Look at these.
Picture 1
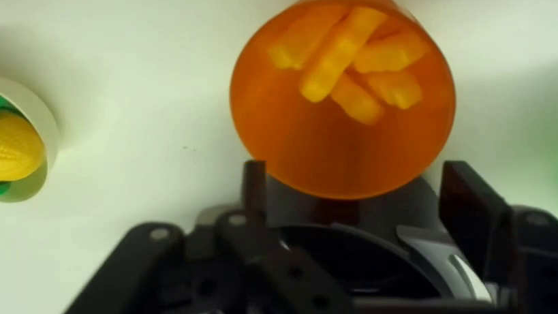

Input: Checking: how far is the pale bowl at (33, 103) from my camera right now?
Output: Around 281mm.
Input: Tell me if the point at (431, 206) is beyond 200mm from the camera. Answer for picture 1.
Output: Yes.
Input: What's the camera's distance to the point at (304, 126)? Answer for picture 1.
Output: Around 220mm.
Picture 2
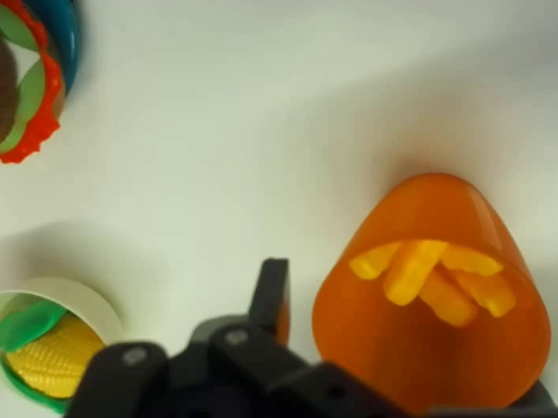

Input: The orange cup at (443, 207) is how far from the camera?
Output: Around 208mm.
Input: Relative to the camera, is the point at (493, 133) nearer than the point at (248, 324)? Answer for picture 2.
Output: No.
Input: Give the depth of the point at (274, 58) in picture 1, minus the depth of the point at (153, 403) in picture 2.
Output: 96mm.
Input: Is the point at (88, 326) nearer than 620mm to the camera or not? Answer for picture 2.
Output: Yes.
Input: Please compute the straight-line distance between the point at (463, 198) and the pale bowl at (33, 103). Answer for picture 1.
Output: Around 240mm.
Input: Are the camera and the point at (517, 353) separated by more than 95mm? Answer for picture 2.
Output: Yes.
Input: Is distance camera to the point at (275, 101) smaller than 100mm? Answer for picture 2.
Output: No.
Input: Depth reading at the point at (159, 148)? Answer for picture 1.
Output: Around 303mm.
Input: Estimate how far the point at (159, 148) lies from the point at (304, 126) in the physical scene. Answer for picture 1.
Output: Around 119mm.
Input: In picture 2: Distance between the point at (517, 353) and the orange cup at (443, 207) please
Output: Around 58mm.
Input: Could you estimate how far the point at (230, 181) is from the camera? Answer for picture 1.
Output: Around 306mm.
